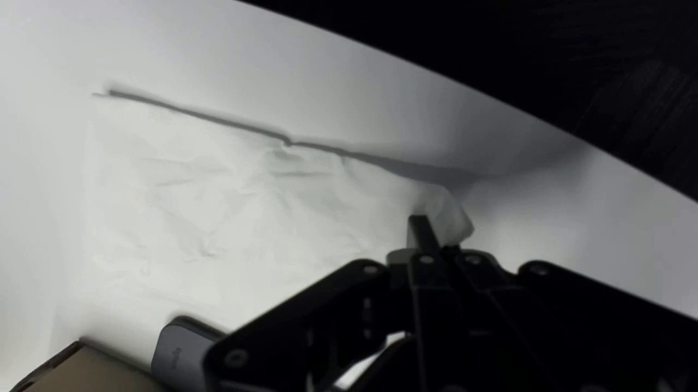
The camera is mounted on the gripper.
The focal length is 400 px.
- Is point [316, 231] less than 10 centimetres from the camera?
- No.
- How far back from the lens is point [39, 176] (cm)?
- Around 21.8 centimetres.
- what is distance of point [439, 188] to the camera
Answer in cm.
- Around 18.6 centimetres.
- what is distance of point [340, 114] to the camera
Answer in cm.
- Around 18.4 centimetres.
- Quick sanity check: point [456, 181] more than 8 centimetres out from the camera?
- Yes.
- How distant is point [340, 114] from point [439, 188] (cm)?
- Around 5.7 centimetres.
